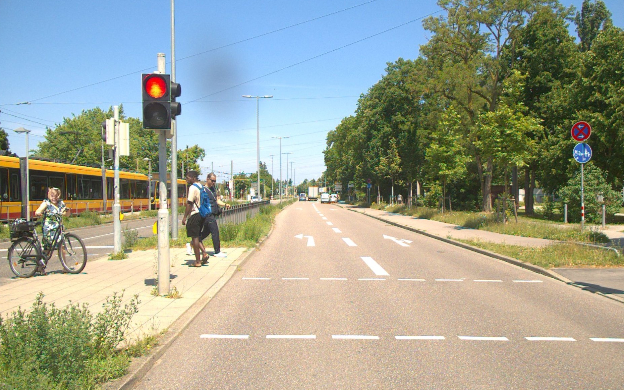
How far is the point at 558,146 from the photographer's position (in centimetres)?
3057

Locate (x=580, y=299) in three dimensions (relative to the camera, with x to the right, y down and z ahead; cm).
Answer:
(401, 148, 803)

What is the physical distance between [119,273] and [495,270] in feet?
24.0

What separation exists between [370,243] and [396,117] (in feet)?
142

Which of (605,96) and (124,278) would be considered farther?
(605,96)

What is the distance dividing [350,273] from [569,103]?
1088 inches

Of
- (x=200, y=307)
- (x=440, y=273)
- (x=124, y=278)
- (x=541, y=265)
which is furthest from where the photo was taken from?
(x=541, y=265)

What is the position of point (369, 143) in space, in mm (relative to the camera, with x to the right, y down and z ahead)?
(7834, -6743, 73652)

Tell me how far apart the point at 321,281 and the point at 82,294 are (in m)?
3.89

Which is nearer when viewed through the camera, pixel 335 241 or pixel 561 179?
pixel 335 241

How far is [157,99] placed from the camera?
7.48 meters

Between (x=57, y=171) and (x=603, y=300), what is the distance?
3043cm

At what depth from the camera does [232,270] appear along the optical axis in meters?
10.4

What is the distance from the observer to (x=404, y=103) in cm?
5876

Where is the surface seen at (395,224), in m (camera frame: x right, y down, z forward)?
(4.41, 1.46, 28.38)

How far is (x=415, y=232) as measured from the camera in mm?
22180

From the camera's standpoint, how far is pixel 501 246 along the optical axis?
14.9m

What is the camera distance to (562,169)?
30.3 m

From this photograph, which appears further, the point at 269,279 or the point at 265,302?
the point at 269,279

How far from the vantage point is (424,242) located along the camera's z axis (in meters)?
17.4

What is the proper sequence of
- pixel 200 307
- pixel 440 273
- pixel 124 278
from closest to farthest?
pixel 200 307, pixel 124 278, pixel 440 273

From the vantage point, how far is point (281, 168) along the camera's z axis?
71256mm

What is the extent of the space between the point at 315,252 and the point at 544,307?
7516mm
